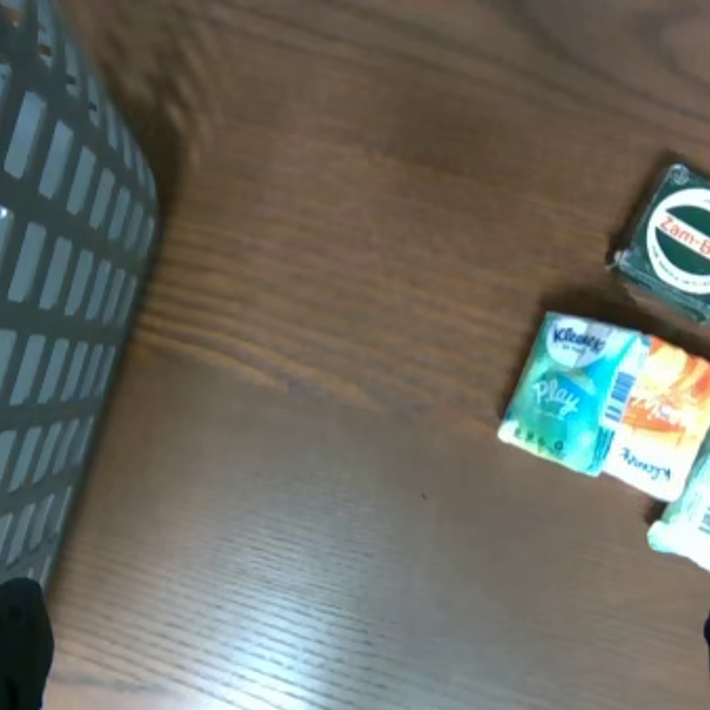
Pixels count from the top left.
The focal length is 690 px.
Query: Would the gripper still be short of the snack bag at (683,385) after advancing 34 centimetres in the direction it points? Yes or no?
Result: No.
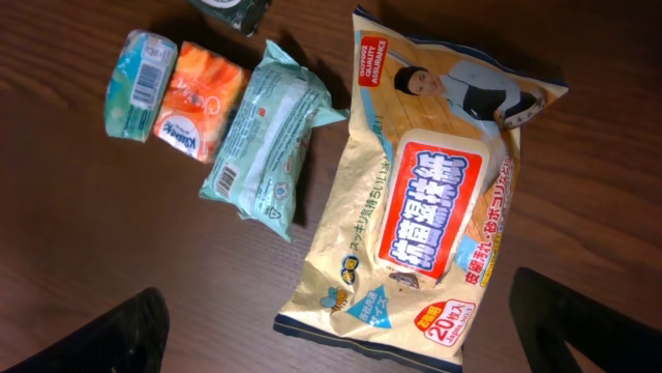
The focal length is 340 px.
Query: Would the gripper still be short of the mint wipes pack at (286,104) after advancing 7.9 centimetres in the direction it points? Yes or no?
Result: Yes.
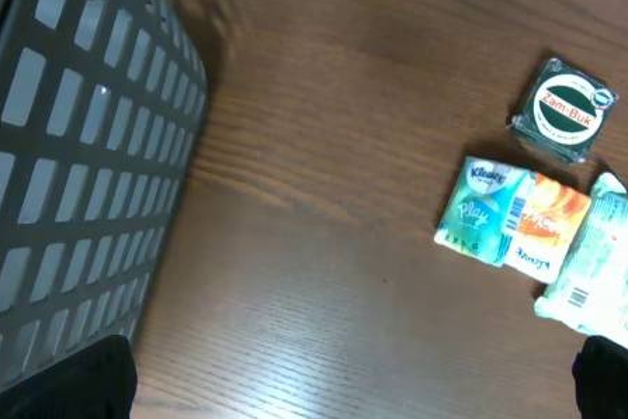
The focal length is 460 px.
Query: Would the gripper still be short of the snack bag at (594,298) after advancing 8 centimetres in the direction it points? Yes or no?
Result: Yes.
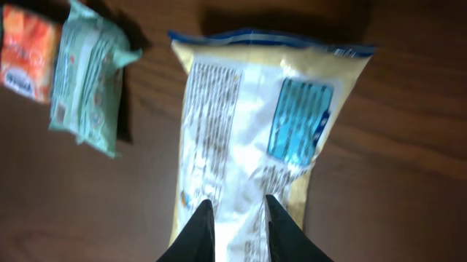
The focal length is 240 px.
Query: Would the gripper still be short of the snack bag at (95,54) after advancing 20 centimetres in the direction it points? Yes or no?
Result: No.
